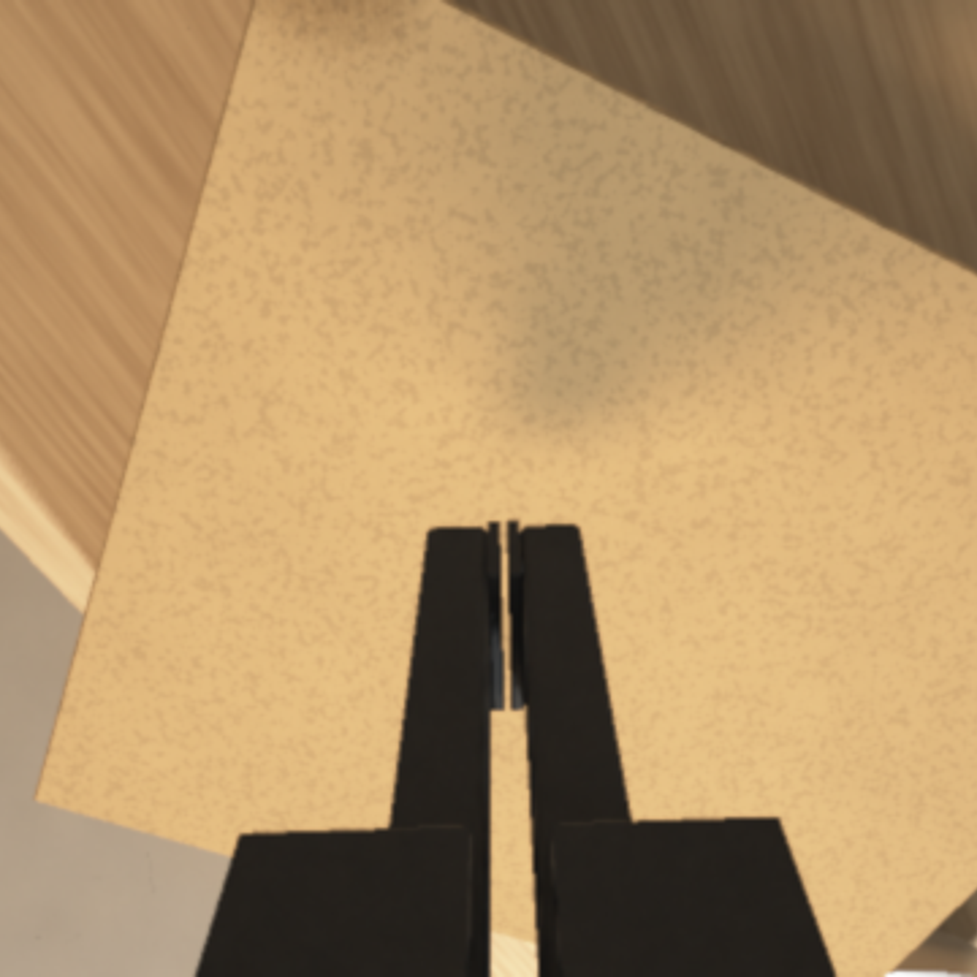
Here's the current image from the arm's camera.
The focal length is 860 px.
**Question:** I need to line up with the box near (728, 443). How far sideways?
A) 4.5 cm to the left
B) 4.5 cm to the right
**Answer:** B)

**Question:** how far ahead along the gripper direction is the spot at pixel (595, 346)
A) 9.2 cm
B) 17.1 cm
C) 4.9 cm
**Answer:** C)

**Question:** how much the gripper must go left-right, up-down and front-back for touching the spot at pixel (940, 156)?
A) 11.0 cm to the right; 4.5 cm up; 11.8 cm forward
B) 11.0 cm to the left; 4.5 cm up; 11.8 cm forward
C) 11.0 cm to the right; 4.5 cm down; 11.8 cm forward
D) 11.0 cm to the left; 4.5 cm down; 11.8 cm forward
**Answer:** A)

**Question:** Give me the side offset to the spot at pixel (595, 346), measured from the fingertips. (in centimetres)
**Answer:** 1.8 cm to the right.

